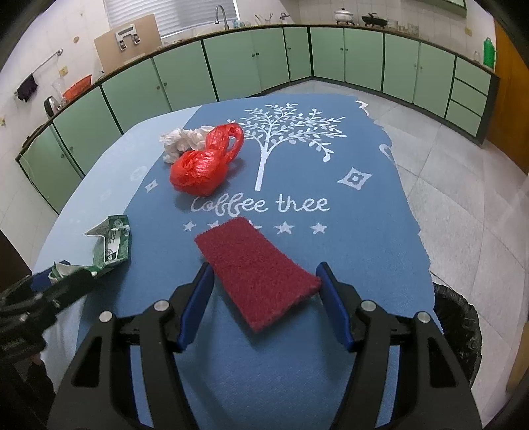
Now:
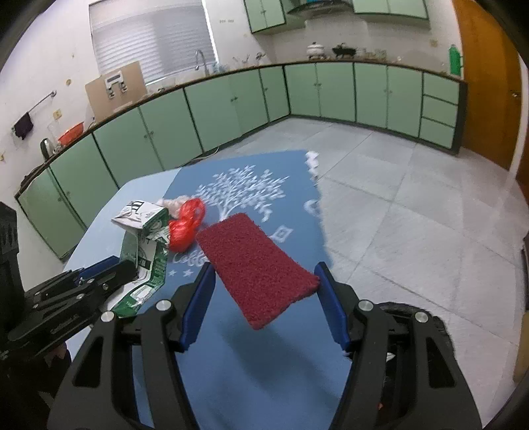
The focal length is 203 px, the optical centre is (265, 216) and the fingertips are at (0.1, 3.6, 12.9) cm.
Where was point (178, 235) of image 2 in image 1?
[203, 169]
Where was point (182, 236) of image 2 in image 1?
[209, 171]
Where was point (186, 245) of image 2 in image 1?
[213, 185]
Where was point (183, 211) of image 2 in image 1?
[212, 138]
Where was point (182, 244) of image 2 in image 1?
[207, 182]
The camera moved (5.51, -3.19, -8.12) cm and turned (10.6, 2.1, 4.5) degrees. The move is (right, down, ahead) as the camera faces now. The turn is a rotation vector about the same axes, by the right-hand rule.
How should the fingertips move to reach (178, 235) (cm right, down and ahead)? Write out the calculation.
In image 1: (203, 169)
Lens distortion: too large to triangulate
Estimated depth ≈ 26.4 cm
Right of the camera ≈ -12.1 cm
Down from the camera ≈ 2.6 cm
Offset = (right, down, depth) − fingertips = (-12.1, 2.6, 26.4) − (0.1, 3.6, 12.9) = (-12.2, -1.0, 13.5) cm
Between the fingers? no
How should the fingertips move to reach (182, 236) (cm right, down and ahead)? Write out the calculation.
In image 1: (209, 171)
Lens distortion: too large to triangulate
Estimated depth ≈ 26.6 cm
Right of the camera ≈ -11.6 cm
Down from the camera ≈ 2.8 cm
Offset = (right, down, depth) − fingertips = (-11.6, 2.8, 26.6) − (0.1, 3.6, 12.9) = (-11.7, -0.8, 13.7) cm
Between the fingers? no
